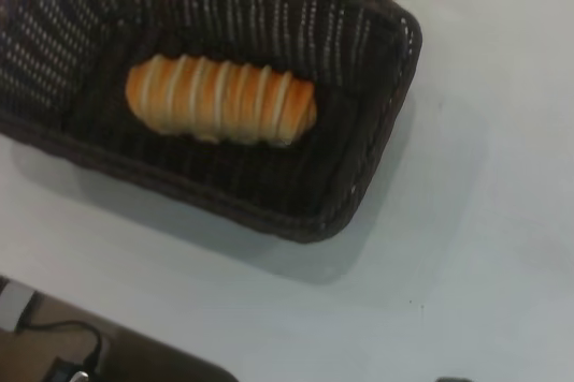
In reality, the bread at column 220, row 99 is sixty-one millimetres wide.
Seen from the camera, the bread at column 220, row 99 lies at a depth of four hundred ninety-four millimetres.
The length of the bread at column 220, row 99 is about one hundred forty-nine millimetres.
